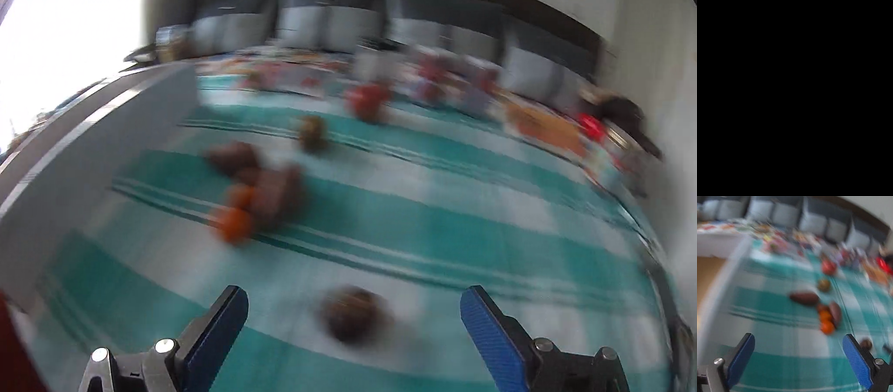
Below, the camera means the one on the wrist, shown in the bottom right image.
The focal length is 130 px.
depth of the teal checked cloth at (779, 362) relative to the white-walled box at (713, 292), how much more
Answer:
44 mm
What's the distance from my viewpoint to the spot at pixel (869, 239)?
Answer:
1242 mm
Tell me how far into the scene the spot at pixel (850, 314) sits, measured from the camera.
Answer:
373 mm
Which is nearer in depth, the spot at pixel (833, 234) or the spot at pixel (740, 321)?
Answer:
the spot at pixel (740, 321)
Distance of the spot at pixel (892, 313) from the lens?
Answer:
465 mm
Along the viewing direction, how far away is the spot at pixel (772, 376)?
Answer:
192 mm
